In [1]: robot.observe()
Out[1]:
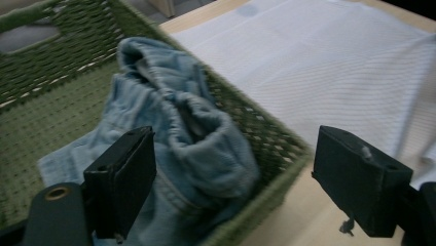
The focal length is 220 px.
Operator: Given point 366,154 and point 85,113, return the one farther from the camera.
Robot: Point 85,113
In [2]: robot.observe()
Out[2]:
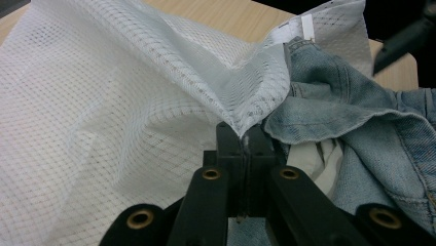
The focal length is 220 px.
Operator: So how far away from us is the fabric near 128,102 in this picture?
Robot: 20.7 cm
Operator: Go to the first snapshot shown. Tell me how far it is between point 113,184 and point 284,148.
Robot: 15.6 cm
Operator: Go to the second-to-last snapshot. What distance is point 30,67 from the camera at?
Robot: 33.8 cm
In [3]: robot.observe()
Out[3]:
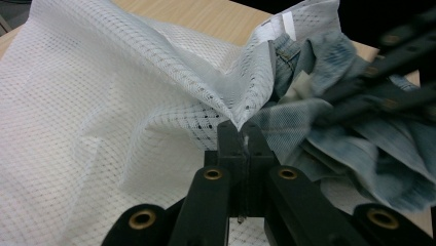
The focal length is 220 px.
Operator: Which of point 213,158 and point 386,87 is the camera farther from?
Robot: Point 386,87
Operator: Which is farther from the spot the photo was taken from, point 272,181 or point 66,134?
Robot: Point 66,134
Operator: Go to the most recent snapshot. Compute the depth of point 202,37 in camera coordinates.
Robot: 34.7 cm
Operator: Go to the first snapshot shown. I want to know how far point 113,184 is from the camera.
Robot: 6.5 cm
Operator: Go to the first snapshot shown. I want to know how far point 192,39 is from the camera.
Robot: 42.9 cm
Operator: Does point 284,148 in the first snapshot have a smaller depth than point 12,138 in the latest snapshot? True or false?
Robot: True
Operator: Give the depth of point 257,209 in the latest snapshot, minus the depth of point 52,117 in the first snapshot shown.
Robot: -25.2 cm
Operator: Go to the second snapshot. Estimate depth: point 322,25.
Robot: 21.2 cm
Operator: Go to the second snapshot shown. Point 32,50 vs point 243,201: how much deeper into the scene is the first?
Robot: 18.7 cm
